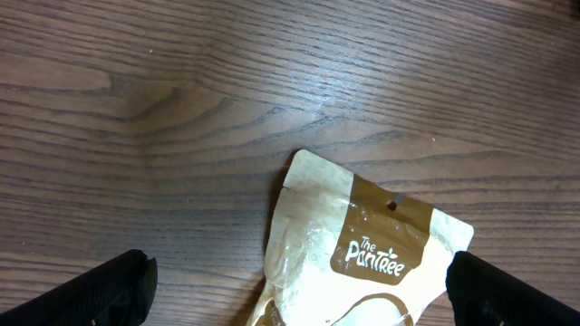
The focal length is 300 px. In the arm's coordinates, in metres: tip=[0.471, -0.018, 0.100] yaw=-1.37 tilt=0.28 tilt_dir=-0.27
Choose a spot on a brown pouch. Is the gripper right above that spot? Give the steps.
Brown pouch: at (363, 244)
Going straight down, the gripper lands at: (268, 181)
Gap right in the picture ≈ 0.060 m
Gap up in the picture ≈ -0.037 m
Picture right, in the arm's axes = (cos(yaw), sin(yaw)) = (cos(-1.37), sin(-1.37)) = (0.199, -0.980)
Picture up, in the arm's axes = (-sin(yaw), cos(yaw)) = (0.980, 0.199)
Move = gap right * picture right + gap up * picture up = 0.060 * (0.199, -0.980) + (-0.037) * (0.980, 0.199) = (-0.024, -0.066) m
Target = tip + move = (0.471, -0.018) + (-0.024, -0.066) = (0.447, -0.084) m
Distance to move = sqrt((-0.024)^2 + (-0.066)^2) = 0.070 m
Lined up (within 0.02 m)? 0.070 >= 0.02, so no
